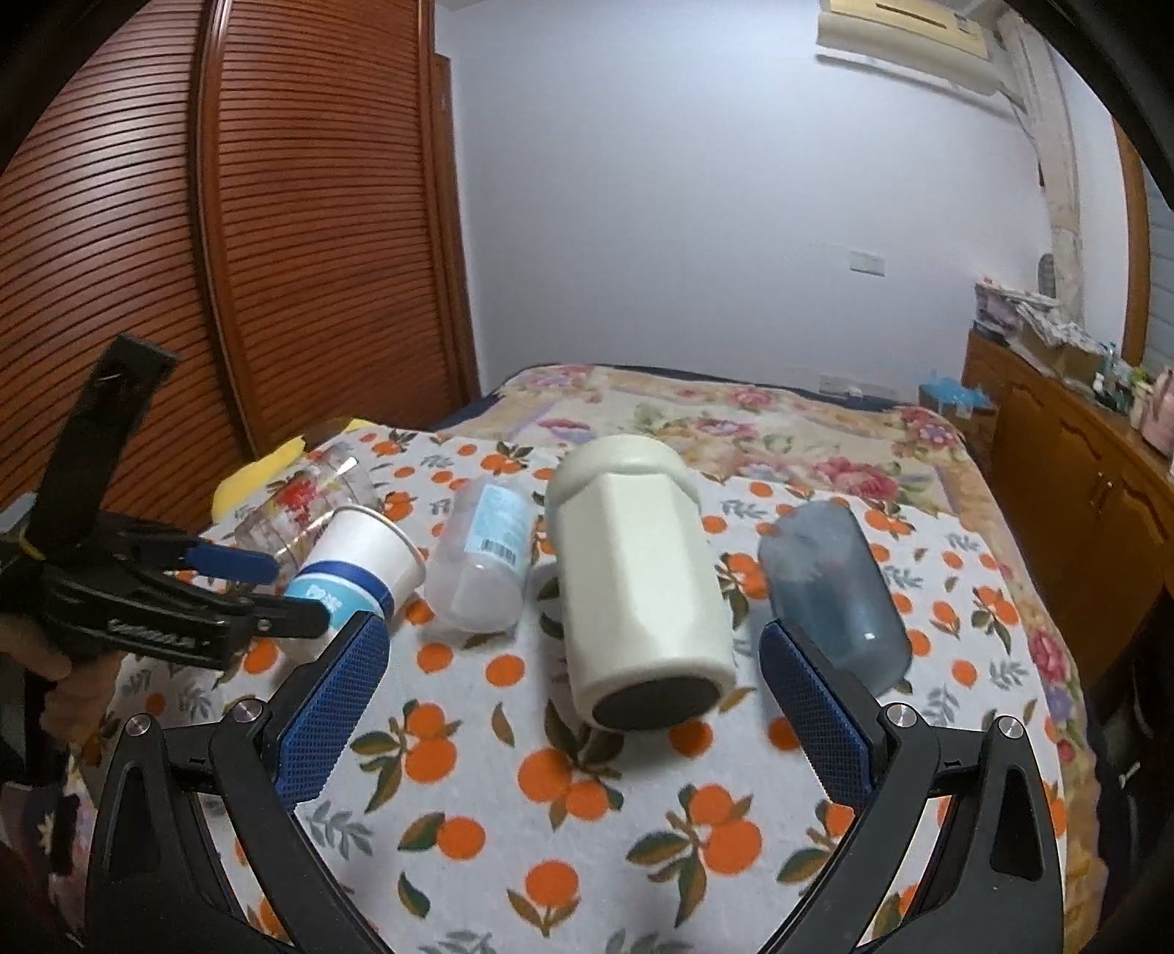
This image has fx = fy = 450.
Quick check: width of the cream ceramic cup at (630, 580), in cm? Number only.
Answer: 7.0
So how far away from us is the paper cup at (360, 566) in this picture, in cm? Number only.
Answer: 21.5
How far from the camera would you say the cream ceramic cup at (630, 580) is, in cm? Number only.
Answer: 17.7
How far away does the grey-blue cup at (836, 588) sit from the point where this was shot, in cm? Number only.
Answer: 18.3
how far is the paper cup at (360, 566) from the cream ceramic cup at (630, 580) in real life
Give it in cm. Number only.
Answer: 13.9
